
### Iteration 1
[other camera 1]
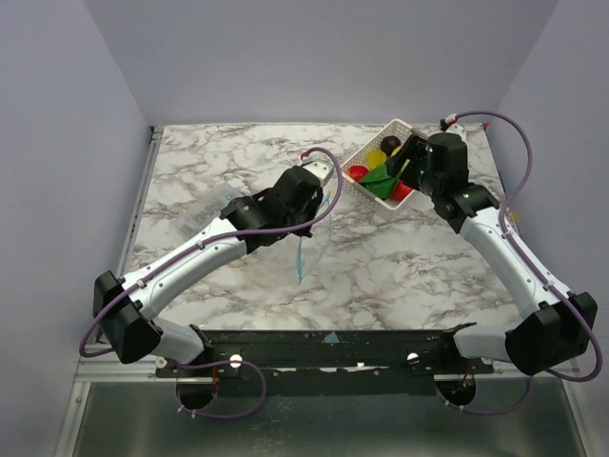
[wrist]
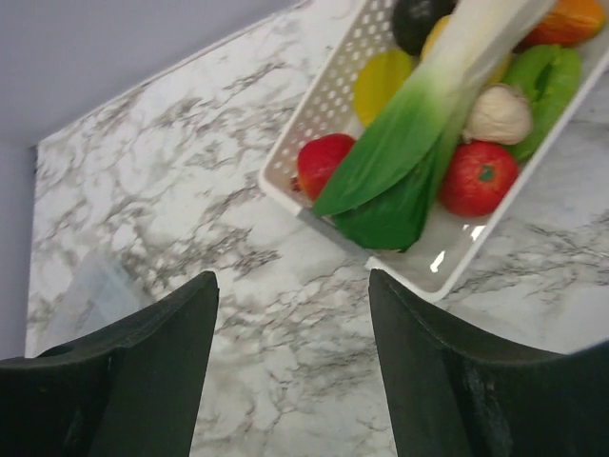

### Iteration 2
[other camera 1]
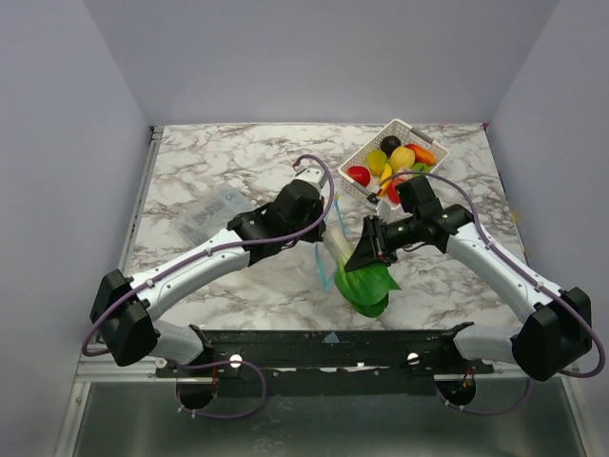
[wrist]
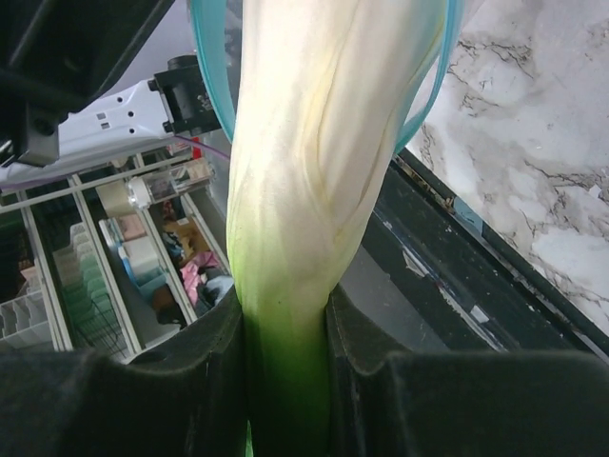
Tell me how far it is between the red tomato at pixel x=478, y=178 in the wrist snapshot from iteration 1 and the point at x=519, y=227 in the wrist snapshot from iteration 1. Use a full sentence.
Taking depth into account, the red tomato at pixel x=478, y=178 in the wrist snapshot from iteration 1 and the point at x=519, y=227 in the wrist snapshot from iteration 1 are 81 mm apart.

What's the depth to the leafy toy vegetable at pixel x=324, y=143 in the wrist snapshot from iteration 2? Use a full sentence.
Along the camera's viewing axis, the leafy toy vegetable at pixel x=324, y=143 in the wrist snapshot from iteration 2 is 93 mm out.

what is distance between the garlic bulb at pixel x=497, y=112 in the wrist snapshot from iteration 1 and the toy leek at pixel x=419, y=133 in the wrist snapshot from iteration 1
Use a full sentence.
Measured in 3D, the distance from the garlic bulb at pixel x=497, y=112 in the wrist snapshot from iteration 1 to the toy leek at pixel x=419, y=133 in the wrist snapshot from iteration 1 is 65 mm.

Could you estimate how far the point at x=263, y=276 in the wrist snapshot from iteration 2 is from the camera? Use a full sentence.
Looking through the camera, the point at x=263, y=276 in the wrist snapshot from iteration 2 is about 99 mm away.

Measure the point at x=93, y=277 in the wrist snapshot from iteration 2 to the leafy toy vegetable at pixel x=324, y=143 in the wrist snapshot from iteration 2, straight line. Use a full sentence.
A straight line from the point at x=93, y=277 in the wrist snapshot from iteration 2 to the leafy toy vegetable at pixel x=324, y=143 in the wrist snapshot from iteration 2 would be 2353 mm long.

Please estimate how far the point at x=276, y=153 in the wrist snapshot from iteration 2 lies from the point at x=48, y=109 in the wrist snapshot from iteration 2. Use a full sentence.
A straight line from the point at x=276, y=153 in the wrist snapshot from iteration 2 to the point at x=48, y=109 in the wrist snapshot from iteration 2 would be 83 mm long.

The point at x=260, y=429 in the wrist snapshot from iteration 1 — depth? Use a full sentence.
The scene depth at the point at x=260, y=429 in the wrist snapshot from iteration 1 is 422 mm.

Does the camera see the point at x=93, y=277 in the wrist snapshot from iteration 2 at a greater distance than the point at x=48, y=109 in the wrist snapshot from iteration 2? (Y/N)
Y

